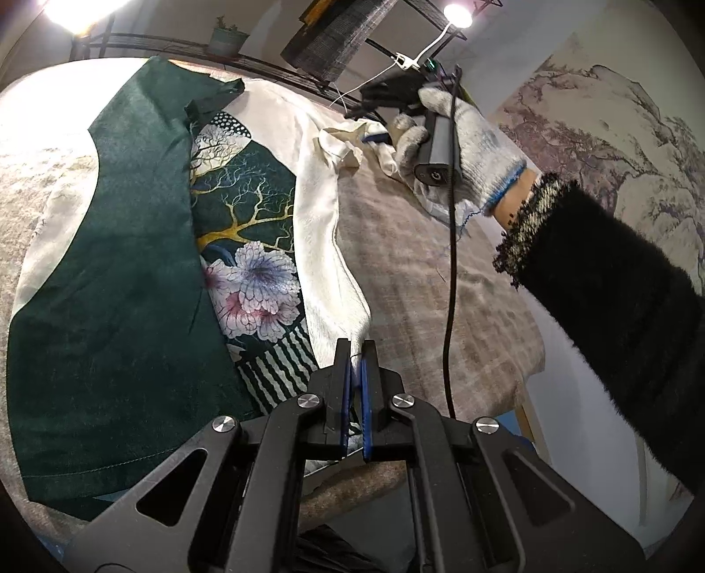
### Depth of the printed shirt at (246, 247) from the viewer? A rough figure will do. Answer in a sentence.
In this image, the depth of the printed shirt at (246, 247) is roughly 0.18m.

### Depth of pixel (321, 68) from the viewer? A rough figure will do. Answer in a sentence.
In this image, the depth of pixel (321, 68) is roughly 0.68m.

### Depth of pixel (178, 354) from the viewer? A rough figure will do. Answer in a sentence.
In this image, the depth of pixel (178, 354) is roughly 0.11m.

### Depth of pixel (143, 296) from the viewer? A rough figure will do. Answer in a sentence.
In this image, the depth of pixel (143, 296) is roughly 0.12m.

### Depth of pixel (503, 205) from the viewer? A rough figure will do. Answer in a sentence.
In this image, the depth of pixel (503, 205) is roughly 0.19m.

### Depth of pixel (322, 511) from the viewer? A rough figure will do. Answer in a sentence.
In this image, the depth of pixel (322, 511) is roughly 0.11m.

